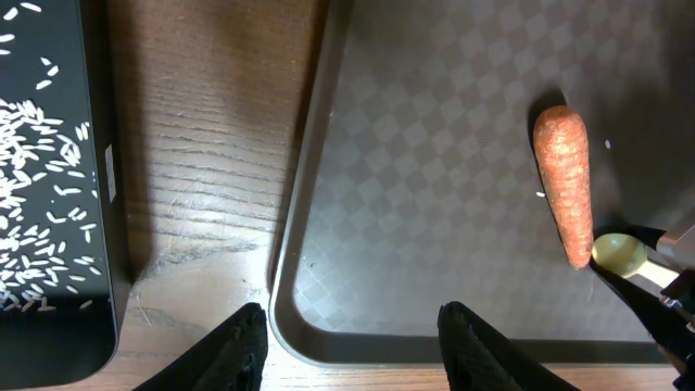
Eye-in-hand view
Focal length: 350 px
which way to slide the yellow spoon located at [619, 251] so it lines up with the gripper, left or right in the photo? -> left
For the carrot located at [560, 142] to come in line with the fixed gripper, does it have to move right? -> no
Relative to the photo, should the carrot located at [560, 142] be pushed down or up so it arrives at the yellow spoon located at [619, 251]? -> down
